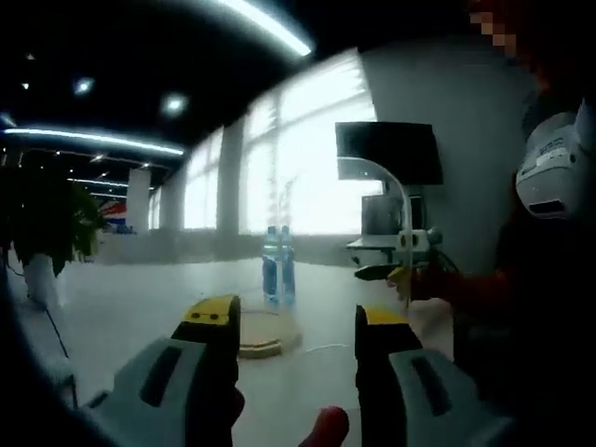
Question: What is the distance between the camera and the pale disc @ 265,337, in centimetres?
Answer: Around 29.3 centimetres.

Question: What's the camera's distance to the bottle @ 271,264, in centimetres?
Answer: About 50.6 centimetres.

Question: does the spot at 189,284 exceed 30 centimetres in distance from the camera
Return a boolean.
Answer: true

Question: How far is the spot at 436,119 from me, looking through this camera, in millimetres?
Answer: Looks like 1021 millimetres.

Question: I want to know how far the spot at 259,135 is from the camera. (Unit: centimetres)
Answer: Roughly 220.2 centimetres.

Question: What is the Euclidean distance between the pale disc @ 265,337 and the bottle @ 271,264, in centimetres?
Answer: Somewhere around 23.0 centimetres.

